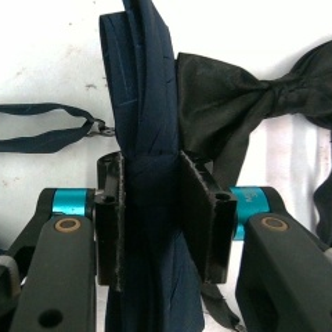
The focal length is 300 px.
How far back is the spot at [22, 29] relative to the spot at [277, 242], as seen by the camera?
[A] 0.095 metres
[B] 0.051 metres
[B]
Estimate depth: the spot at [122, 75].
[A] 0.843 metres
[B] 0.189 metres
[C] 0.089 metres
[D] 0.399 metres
[C]
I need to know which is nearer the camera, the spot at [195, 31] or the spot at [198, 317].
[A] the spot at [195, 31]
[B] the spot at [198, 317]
[B]
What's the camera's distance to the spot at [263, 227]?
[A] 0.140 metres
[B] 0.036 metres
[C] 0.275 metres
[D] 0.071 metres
[D]
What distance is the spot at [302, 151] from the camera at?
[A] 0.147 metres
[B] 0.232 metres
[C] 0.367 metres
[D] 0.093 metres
[A]
